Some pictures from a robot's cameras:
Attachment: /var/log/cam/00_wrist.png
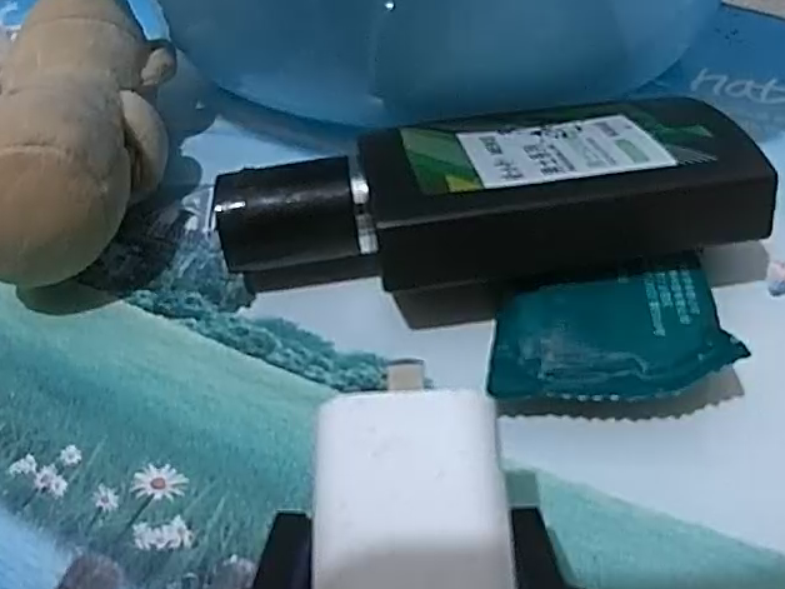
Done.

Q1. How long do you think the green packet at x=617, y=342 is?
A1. 4.9 cm

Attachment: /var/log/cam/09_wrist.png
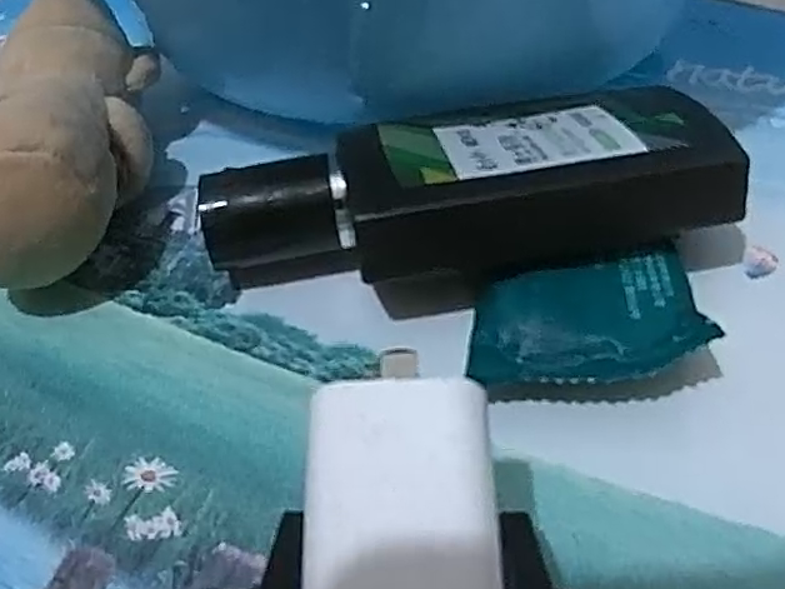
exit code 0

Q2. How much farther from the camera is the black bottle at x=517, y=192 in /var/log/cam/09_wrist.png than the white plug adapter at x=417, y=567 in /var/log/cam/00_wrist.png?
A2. 5.6 cm

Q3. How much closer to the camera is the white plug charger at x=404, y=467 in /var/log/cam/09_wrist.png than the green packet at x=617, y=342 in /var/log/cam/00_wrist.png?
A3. 4.7 cm

